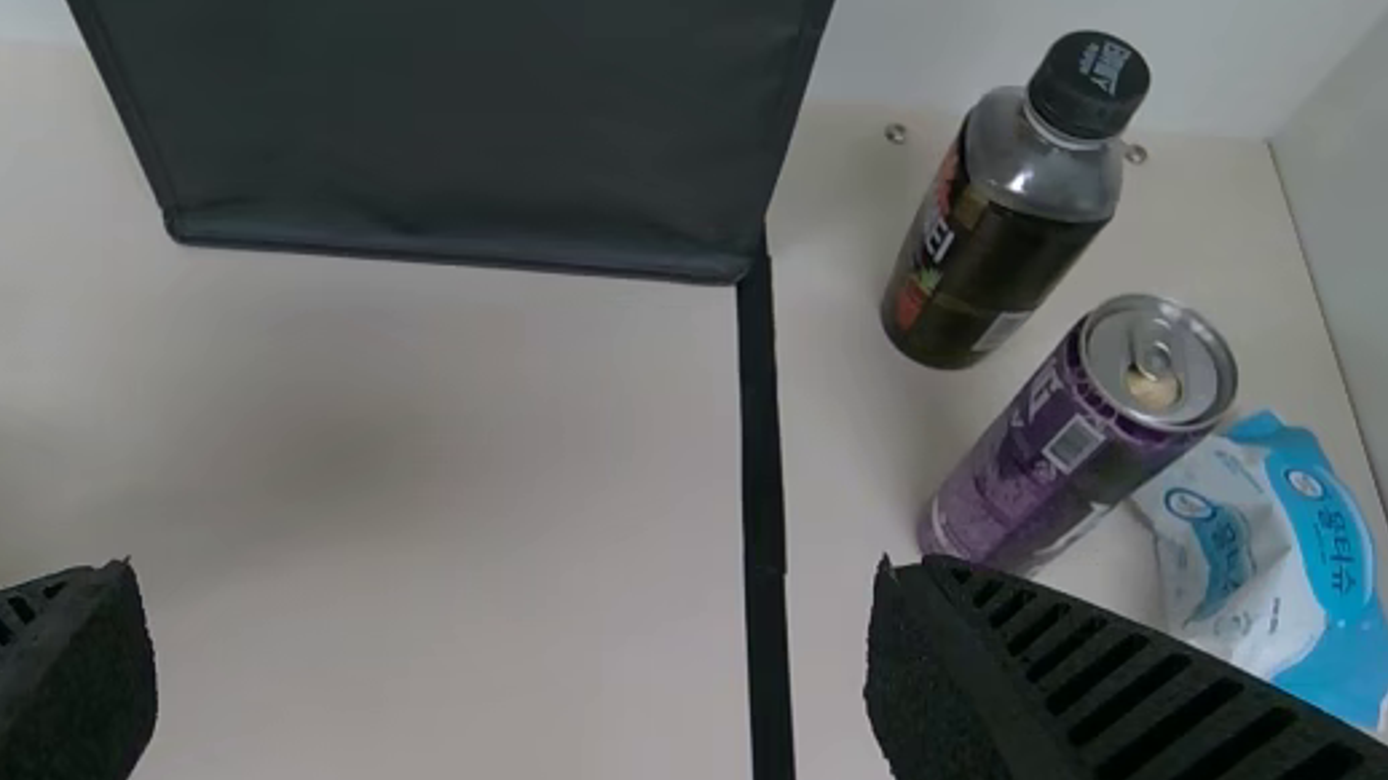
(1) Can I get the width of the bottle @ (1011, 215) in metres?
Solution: I'd put it at 0.070 m.
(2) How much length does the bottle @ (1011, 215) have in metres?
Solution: I'd guess 0.164 m.
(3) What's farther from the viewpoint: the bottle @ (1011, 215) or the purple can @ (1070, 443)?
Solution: It would be the bottle.
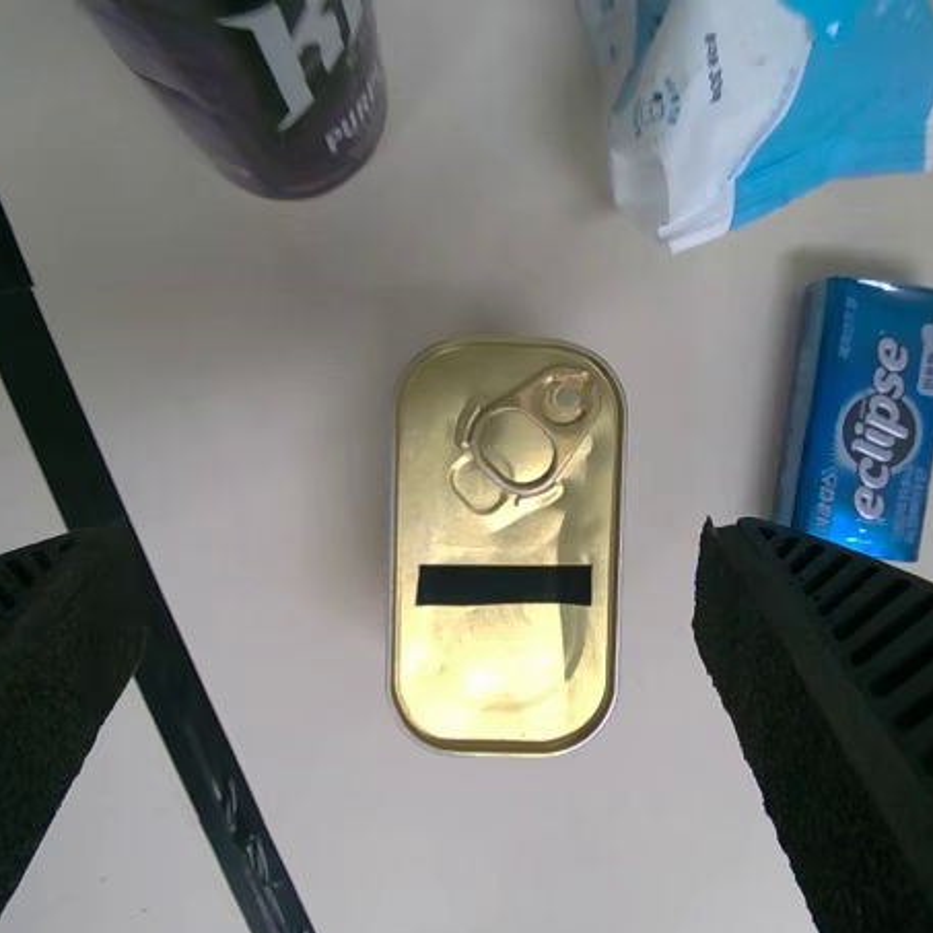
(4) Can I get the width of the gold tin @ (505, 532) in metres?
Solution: I'd put it at 0.052 m.
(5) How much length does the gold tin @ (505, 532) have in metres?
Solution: I'd guess 0.095 m.
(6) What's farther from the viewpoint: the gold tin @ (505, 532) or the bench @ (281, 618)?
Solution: It would be the bench.
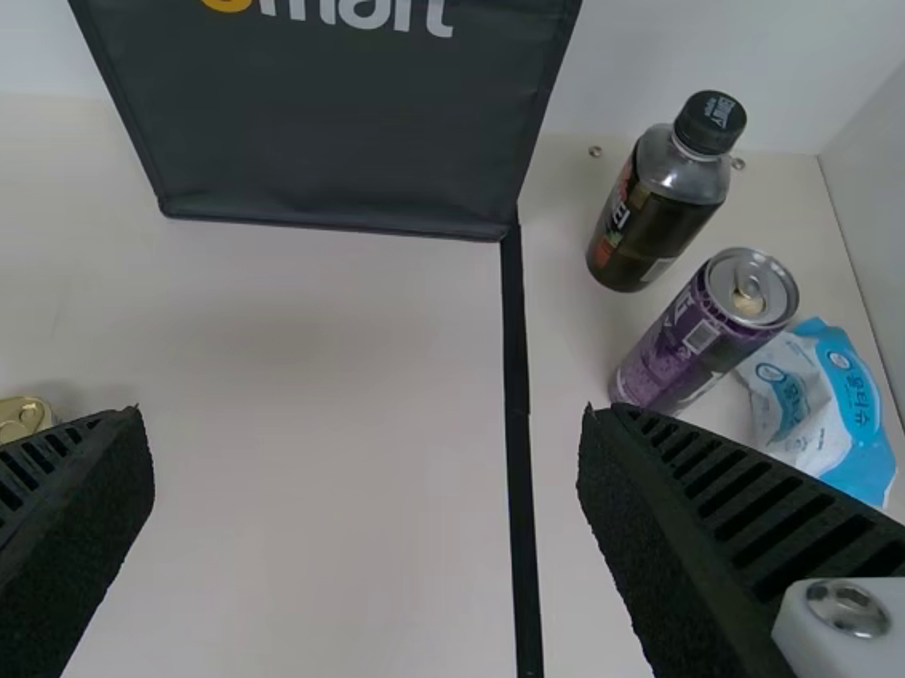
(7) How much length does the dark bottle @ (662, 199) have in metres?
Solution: I'd guess 0.163 m.
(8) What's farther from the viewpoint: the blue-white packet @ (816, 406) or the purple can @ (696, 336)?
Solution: It would be the blue-white packet.
